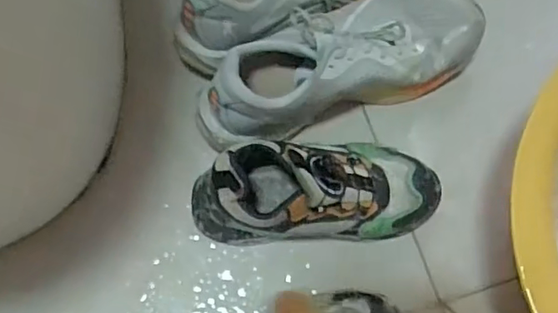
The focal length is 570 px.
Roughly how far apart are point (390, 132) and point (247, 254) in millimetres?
185

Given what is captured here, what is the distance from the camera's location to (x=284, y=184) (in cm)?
52.3

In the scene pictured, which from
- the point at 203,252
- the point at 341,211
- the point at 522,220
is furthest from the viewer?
the point at 203,252

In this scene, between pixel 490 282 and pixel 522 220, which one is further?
pixel 490 282

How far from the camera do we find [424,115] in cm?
56.7

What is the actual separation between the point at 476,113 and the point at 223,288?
296mm

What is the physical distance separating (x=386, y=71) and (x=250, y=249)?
0.207 metres

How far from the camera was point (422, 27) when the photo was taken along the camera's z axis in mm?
540

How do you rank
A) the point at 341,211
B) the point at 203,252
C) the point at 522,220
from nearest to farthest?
the point at 522,220, the point at 341,211, the point at 203,252

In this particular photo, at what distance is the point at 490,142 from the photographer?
1.770 feet

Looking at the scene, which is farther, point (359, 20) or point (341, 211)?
point (359, 20)

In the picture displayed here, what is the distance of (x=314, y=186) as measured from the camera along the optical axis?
17.33 inches

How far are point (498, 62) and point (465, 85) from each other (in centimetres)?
4.3

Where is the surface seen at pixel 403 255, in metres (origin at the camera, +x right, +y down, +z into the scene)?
(0.116, 0.092, 0.527)

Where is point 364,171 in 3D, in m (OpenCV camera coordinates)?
(0.075, 0.013, 0.496)

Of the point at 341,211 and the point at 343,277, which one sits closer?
the point at 341,211

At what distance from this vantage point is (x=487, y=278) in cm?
51.4

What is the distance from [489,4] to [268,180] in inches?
12.75

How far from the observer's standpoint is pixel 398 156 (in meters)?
0.513

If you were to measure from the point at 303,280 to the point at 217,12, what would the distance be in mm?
256

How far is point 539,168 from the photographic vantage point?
0.415 meters

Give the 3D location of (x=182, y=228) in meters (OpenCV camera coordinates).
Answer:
(-0.089, 0.067, 0.526)

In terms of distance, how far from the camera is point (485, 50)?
0.582 metres
